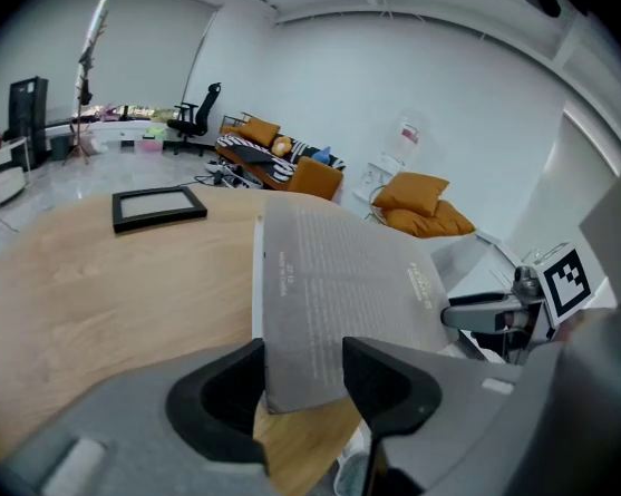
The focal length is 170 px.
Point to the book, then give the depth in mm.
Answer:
(340, 287), 127 mm

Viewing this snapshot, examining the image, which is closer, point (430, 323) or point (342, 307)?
point (342, 307)

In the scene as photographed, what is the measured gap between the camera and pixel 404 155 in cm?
125.1

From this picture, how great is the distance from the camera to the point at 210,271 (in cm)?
20.1

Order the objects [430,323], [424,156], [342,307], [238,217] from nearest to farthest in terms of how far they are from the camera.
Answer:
[342,307] → [430,323] → [238,217] → [424,156]

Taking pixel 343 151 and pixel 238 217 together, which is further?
pixel 343 151

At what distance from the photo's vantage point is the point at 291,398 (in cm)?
7.9

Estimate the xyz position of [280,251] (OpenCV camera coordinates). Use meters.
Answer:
(-0.022, 0.002, 0.122)

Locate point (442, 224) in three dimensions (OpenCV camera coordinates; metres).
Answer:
(0.727, -0.142, 0.812)

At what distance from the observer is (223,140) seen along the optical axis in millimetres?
1905

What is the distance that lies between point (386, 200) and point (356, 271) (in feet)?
3.302

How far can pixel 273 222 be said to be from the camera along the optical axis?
12.9 cm

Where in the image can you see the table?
[83, 299]

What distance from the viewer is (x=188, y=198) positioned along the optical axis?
286 millimetres

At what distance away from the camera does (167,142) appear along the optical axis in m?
1.983

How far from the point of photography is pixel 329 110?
5.505 ft

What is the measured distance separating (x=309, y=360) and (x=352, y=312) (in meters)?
0.048

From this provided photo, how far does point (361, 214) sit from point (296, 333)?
1470 mm

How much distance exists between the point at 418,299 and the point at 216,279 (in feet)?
0.773
